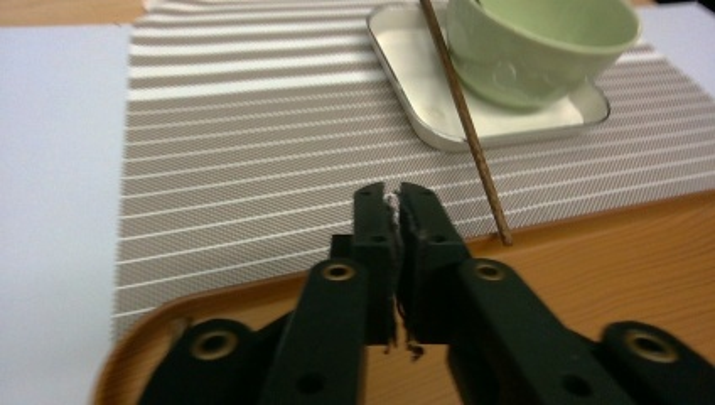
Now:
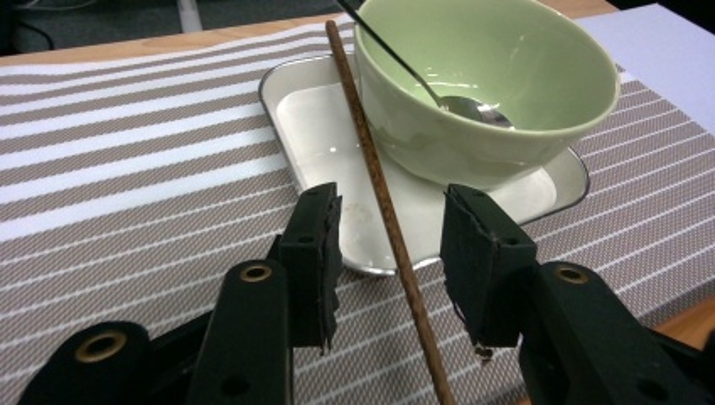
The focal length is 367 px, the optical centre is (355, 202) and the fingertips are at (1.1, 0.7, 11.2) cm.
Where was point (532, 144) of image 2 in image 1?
[572, 57]
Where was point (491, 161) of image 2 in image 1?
[539, 78]
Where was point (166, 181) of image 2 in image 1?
[297, 75]
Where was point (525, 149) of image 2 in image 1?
[567, 62]
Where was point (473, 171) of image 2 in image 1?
[524, 88]
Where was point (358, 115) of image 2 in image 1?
[441, 45]
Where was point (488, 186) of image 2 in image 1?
[531, 104]
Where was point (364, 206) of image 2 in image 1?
[439, 109]
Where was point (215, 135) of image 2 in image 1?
[331, 52]
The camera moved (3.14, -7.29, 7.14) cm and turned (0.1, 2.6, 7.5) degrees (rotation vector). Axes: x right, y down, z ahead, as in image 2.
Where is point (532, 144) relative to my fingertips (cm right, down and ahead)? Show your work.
Match in image 1: (572, 57)
Lens distortion: small
Corrected for the turn = (572, 57) rotated by (-0.1, -2.6, -7.5) degrees = (530, 36)
Shift in y = 36 - 144 = -108 px
Pixels from centre = 36 - 202 = -166 px
Depth = (focal length × move down - pixels from centre × move ahead) / shift = (367 × (-7.29) - (-166) × 7.14) / (-108) = (-2675.43 - (-1185.24)) / (-108) = -1490.19 / (-108) = 13.8 cm
Right of the camera = (x - centre x) × depth / focal length = (532 - 355) × 13.8 / 367 = 6.7 cm
Down from the camera = (y - centre y) × depth / focal length = (144 - 202) × 13.8 / 367 = -2.2 cm
From the fingertips = (right, down, depth) - fingertips = (6.7, -2.2, 13.8) - (1.1, 0.7, 11.2) = (5.6, -2.9, 2.6) cm
Would closing now pinch that exact spot? no
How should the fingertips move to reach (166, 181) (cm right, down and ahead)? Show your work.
Match in image 1: (297, 75)
Lens distortion: small
Corrected for the turn = (297, 75) rotated by (-0.1, -2.6, -7.5) degrees = (264, 84)
Shift in x = 264 - 166 = 98 px
Pixels from centre = 264 - 355 = -91 px
Depth = (focal length × move right - pixels from centre × move ahead) / shift = (367 × 3.14 - (-91) × 7.14) / 98 = (1152.38 - (-649.74)) / 98 = 1802.12 / 98 = 18.4 cm
Right of the camera = (x - centre x) × depth / focal length = (166 - 355) × 18.4 / 367 = -9.5 cm
Down from the camera = (y - centre y) × depth / focal length = (181 - 202) × 18.4 / 367 = -1.1 cm
From the fingertips = (right, down, depth) - fingertips = (-9.5, -1.1, 18.4) - (1.1, 0.7, 11.2) = (-10.6, -1.8, 7.2) cm
Would closing now pinch that exact spot? no
